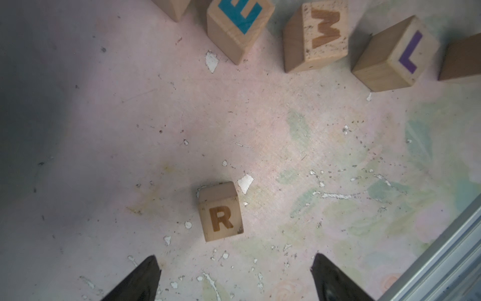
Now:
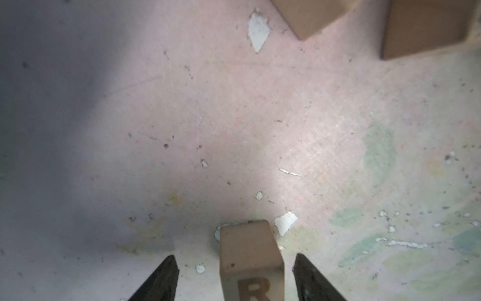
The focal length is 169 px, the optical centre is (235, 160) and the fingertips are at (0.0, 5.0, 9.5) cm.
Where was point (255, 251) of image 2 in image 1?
[221, 194]
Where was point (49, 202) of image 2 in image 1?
[81, 175]
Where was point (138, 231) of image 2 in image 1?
[142, 195]
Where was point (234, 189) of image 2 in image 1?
[207, 159]
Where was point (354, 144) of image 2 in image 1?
[281, 124]
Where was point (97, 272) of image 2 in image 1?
[111, 232]
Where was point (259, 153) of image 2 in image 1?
[220, 133]
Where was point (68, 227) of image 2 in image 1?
[92, 195]
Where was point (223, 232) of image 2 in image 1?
[201, 191]
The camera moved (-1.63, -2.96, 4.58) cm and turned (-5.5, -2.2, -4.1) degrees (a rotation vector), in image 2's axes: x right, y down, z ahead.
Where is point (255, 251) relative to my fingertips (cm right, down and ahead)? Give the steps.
In image 1: (221, 194)
Lens distortion: small
Corrected for the turn = (221, 194) rotated by (5.5, 2.2, 4.1) degrees = (226, 177)
Shift in y = 177 - 251 = -74 px
Pixels from centre = 177 - 160 = 17 px
Depth = (focal length * move down - pixels from centre * move ahead) / shift = (169 * (-2.96) - 17 * 4.58) / (-74) = (-500.24 - 77.86) / (-74) = -578.1 / (-74) = 7.8 cm
Right of the camera ~ 0.9 cm
Down from the camera ~ 3.9 cm
Offset = (right, down, depth) - fingertips = (0.9, 3.9, 7.8) - (0.0, 5.0, 9.5) = (0.9, -1.1, -1.7) cm
If I closed now, would that point be between the fingertips? maybe
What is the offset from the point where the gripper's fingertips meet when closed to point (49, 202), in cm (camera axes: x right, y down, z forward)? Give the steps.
In image 1: (81, 175)
Lens distortion: small
Corrected for the turn = (81, 175) rotated by (5.5, 2.2, 4.1) degrees = (93, 148)
Shift in y = 148 - 202 = -54 px
Pixels from centre = 148 - 160 = -12 px
Depth = (focal length * move down - pixels from centre * move ahead) / shift = (169 * (-2.96) - (-12) * 4.58) / (-54) = (-500.24 - (-54.96)) / (-54) = -445.28 / (-54) = 8.2 cm
Right of the camera ~ -9.1 cm
Down from the camera ~ 1.9 cm
Offset = (right, down, depth) - fingertips = (-9.1, 1.9, 8.2) - (0.0, 5.0, 9.5) = (-9.1, -3.1, -1.3) cm
If I closed now, would that point be between the fingertips? no
